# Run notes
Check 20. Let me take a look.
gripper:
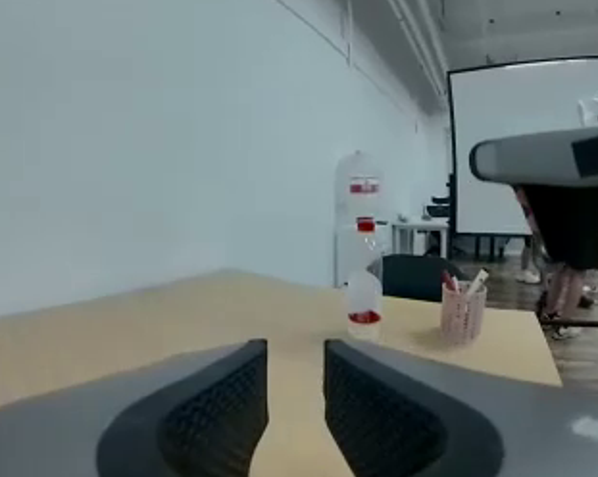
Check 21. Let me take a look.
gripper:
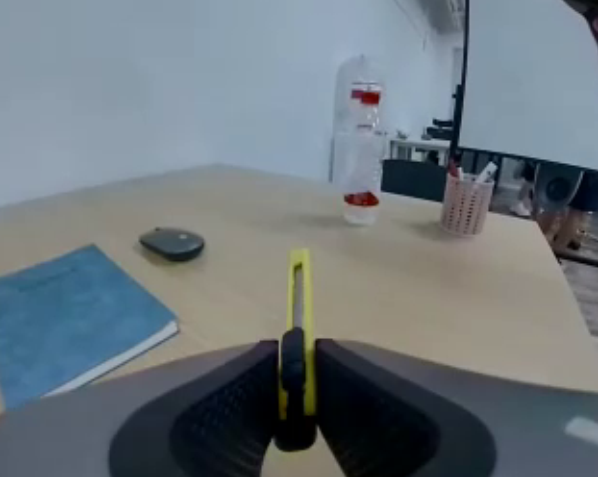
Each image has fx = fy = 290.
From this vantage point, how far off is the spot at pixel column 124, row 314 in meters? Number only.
0.23
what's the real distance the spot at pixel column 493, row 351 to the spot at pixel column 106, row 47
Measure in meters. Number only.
0.96
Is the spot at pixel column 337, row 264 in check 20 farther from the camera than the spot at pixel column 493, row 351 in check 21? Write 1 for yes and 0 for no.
1
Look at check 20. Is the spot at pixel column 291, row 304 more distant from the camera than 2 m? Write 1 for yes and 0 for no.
0
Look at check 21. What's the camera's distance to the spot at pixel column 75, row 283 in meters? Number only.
0.26
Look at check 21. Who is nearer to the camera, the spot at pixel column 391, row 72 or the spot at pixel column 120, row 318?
spot at pixel column 120, row 318
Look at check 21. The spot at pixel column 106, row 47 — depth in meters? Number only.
0.57
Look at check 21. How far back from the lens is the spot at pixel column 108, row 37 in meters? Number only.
0.56
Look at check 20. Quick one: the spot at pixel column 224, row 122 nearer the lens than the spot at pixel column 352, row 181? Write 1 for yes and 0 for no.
1
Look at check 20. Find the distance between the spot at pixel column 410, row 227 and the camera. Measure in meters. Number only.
2.76
